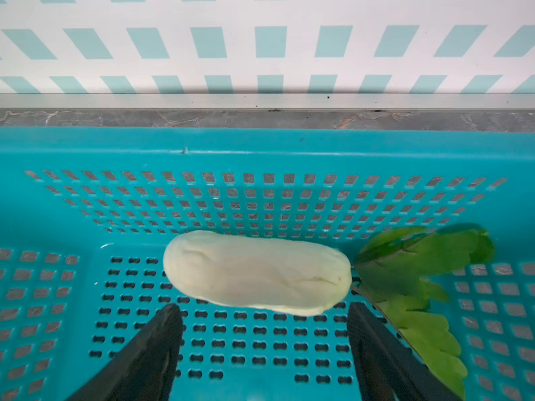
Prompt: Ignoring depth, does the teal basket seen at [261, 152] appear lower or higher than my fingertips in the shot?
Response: higher

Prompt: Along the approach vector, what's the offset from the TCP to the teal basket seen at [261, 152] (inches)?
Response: roughly 1.5in

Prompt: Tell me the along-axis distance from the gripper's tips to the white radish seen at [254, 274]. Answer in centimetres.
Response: roughly 3.9cm

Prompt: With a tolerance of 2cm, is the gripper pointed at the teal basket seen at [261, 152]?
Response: no

